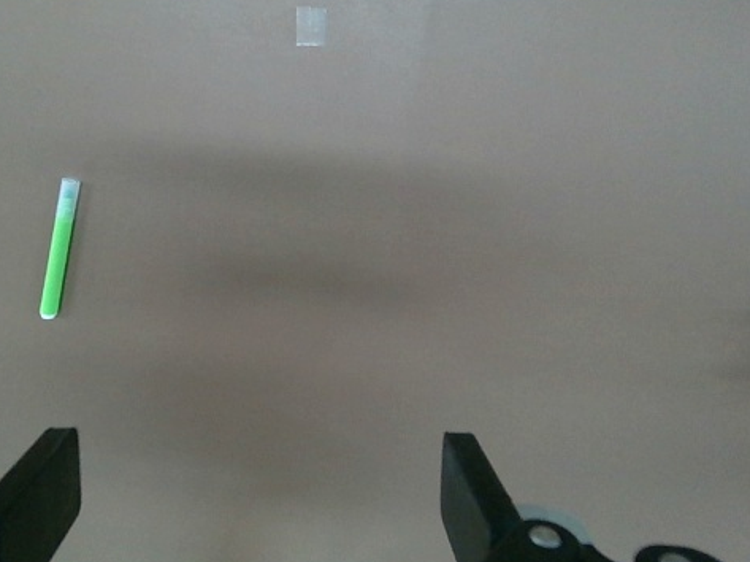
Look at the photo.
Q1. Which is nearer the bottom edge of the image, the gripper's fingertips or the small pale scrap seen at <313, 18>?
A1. The gripper's fingertips are closer to the bottom edge than the small pale scrap seen at <313, 18>.

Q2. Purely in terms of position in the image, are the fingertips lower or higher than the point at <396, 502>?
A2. In the image, the fingertips appear higher than the point at <396, 502>.

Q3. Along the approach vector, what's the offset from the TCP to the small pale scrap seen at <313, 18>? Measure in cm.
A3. 34.9 cm from the fingertips.

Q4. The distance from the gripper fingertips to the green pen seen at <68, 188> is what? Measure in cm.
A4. About 42.5 cm.

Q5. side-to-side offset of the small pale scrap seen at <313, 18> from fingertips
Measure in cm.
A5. It comes to 1.9 cm right.

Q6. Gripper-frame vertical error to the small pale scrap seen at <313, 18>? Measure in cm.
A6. Looks like 18.8 cm up.

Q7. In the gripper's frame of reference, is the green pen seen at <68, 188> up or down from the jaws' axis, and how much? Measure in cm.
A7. You'd move 5.0 cm up.

